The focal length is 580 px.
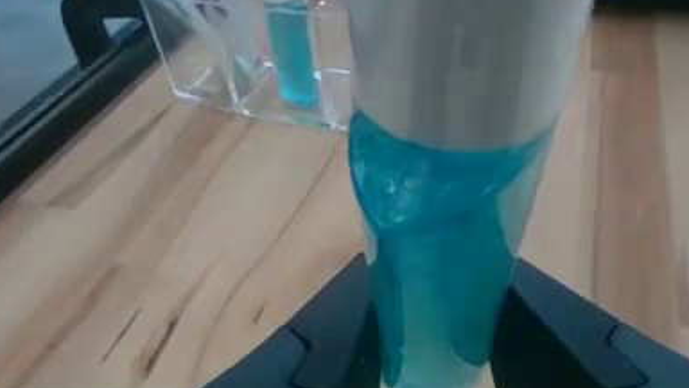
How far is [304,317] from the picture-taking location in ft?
0.257

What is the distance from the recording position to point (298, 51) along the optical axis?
0.347 m

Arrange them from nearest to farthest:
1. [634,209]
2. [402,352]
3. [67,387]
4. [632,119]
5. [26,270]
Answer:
1. [402,352]
2. [67,387]
3. [634,209]
4. [26,270]
5. [632,119]

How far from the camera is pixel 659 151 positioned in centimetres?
31.1

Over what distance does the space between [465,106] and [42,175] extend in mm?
369

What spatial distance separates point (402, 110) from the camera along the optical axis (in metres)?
0.052

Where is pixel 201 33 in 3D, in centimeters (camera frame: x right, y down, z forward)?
(-8.8, -10.0, 36.1)

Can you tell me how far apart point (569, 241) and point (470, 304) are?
21.8 centimetres

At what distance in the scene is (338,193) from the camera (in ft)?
1.048

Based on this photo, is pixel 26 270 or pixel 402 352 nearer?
pixel 402 352

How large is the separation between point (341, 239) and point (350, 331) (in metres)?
0.221

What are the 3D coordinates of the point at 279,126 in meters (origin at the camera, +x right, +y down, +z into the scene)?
(-0.041, -0.043, 0.371)

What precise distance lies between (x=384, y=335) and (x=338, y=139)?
0.276 m

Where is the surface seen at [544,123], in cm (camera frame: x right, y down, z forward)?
(1.9, -0.7, 5.4)

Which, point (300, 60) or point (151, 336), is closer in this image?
point (151, 336)

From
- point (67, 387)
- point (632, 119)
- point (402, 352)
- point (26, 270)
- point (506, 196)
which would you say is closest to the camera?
point (506, 196)

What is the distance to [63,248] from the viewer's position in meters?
0.314

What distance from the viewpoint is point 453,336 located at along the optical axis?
82 millimetres

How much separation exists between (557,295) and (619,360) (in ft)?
0.064

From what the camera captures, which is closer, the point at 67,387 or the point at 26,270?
the point at 67,387

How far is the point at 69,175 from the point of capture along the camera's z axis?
1.182 ft

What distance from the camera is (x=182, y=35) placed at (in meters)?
0.371

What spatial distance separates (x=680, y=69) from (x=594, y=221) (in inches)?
6.31
